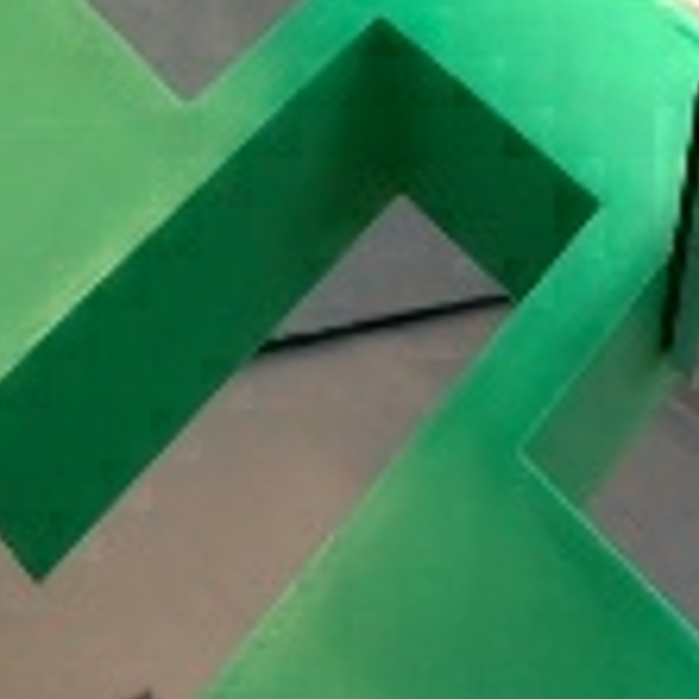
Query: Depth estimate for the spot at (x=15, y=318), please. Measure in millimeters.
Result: It's roughly 130 millimeters from the lens.
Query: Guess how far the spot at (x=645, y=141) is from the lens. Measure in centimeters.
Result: I'd estimate 12.7 centimeters.
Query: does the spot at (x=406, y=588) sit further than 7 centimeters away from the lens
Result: yes
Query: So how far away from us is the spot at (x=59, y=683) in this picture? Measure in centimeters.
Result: About 26.2 centimeters.
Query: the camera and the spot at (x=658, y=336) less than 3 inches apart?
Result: no
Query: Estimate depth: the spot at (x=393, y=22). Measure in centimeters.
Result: 14.4 centimeters.
